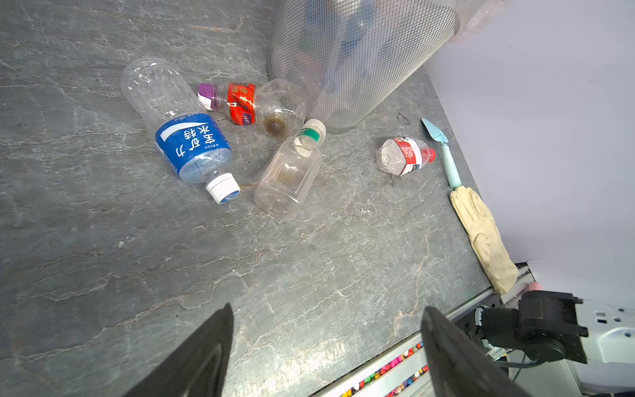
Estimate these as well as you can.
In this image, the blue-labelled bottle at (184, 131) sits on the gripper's left.
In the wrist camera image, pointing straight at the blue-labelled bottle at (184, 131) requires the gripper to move up.
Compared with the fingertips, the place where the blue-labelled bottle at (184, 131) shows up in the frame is higher.
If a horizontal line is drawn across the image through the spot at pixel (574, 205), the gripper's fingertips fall below it.
